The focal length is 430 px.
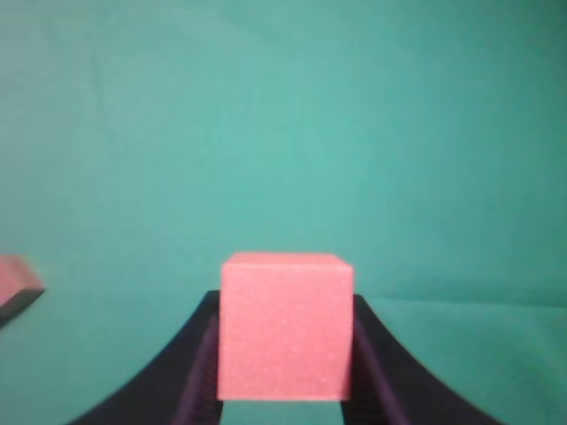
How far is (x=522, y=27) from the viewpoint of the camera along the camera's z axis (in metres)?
0.354

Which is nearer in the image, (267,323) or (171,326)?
(267,323)

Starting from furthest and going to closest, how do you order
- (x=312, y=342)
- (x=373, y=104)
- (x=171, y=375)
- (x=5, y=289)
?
(x=373, y=104), (x=5, y=289), (x=312, y=342), (x=171, y=375)

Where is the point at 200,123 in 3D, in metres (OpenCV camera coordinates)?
(-0.065, -0.056, 0.331)

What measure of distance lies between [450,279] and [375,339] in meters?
0.240

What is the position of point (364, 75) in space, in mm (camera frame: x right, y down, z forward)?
(62, -95, 341)

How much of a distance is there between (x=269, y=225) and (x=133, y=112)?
0.136m

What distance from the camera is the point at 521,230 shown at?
1.038 feet

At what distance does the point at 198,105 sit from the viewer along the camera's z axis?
334 millimetres

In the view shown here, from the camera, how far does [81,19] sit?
0.351 metres

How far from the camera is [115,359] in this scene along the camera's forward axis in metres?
0.297

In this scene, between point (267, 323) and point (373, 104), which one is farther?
point (373, 104)

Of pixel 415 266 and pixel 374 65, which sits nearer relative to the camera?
pixel 415 266

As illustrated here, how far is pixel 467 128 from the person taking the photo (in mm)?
333

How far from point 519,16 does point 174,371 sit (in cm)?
39.2

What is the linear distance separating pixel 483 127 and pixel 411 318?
0.504ft

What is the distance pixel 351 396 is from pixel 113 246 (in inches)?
10.19

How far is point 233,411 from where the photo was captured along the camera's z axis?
29.1cm

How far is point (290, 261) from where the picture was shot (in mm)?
109

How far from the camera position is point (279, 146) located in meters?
0.327

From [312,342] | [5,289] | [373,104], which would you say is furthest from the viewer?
[373,104]

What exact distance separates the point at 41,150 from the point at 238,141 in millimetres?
145

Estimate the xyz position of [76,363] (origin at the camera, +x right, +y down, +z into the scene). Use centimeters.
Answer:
(-14.1, 11.3, 29.6)
